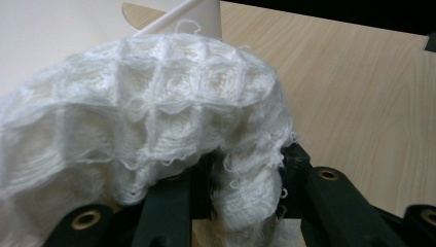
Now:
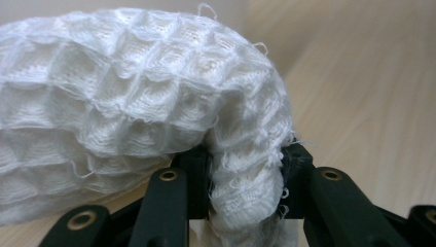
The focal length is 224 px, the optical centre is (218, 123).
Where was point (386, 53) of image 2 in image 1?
[381, 140]
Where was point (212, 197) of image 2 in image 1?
moved
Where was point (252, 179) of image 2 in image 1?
moved
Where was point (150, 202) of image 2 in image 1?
on the gripper
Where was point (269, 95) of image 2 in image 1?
moved
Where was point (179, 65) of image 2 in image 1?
moved
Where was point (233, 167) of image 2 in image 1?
moved
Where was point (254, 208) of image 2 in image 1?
moved
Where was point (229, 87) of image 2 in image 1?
moved
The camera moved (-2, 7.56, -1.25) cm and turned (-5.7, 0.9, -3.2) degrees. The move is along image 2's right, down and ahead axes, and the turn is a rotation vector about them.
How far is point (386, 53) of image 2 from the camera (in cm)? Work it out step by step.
Match in image 1: (381, 140)
Lens distortion: small
With the camera's turn undone = (381, 140) rotated by (5.7, -0.9, 3.2) degrees = (374, 126)
Shift in y = 126 - 53 = 73 px
Pixels from centre = 126 - 123 = 3 px
Depth = (focal length * move down - pixels from centre * move ahead) / shift = (224 * 7.56 - 3 * (-1.25)) / 73 = (1693.44 - (-3.75)) / 73 = 1697.19 / 73 = 23.2 cm
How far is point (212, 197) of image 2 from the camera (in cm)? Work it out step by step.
Match in image 1: it moved, so can't triangulate
Depth by eye ≈ 7.6 cm
